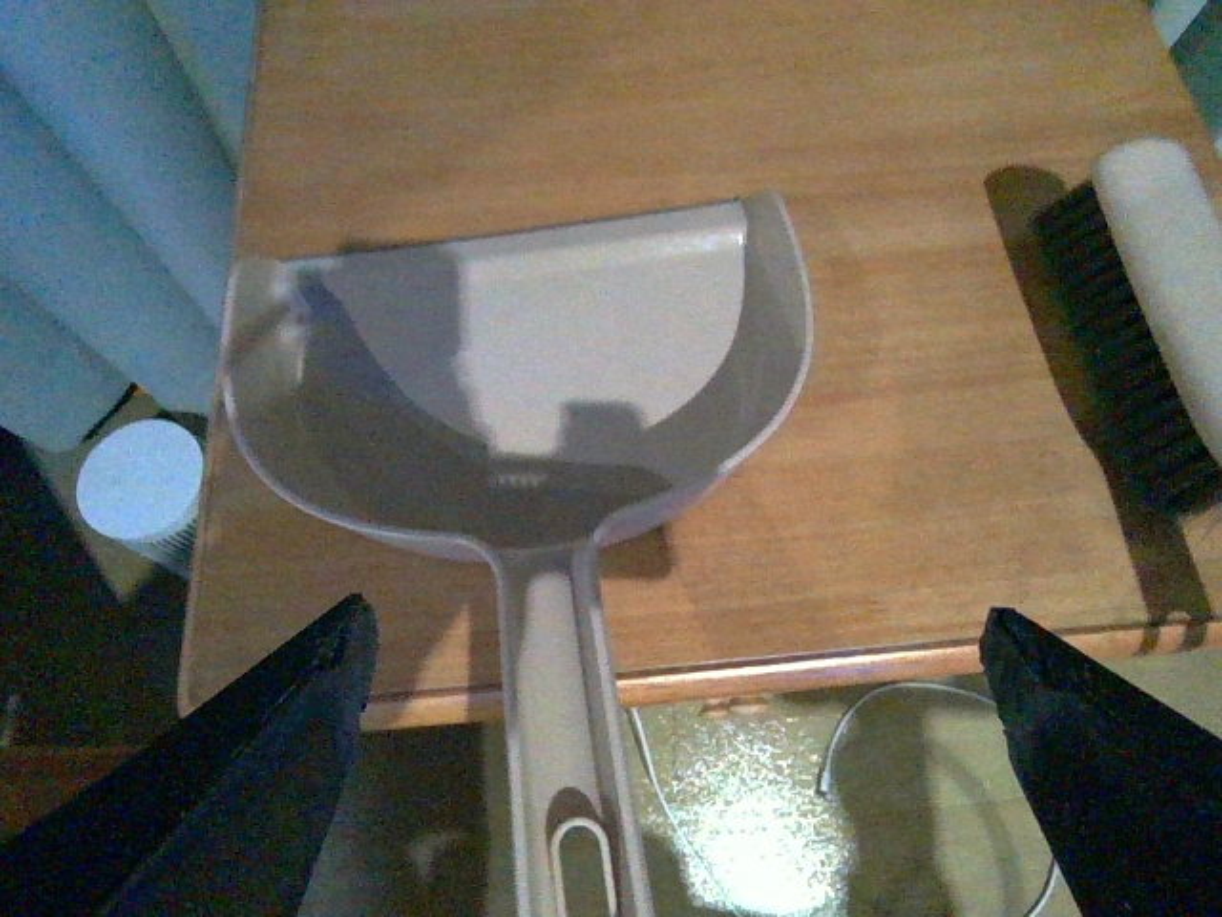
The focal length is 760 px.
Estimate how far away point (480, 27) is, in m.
0.402
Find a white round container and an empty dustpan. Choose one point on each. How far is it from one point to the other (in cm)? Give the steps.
White round container: pixel (140, 488), depth: about 66.4 cm
Empty dustpan: pixel (518, 383), depth: about 32.9 cm
Difference across the image: about 37.6 cm
Depth difference = 66.4 - 32.9 = 33.5 cm
Distance = sqrt(difference across the image^2 + depth difference^2) = sqrt(37.6^2 + 33.5^2) = 50.4 cm
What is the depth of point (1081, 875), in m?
0.083
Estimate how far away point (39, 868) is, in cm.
5.9
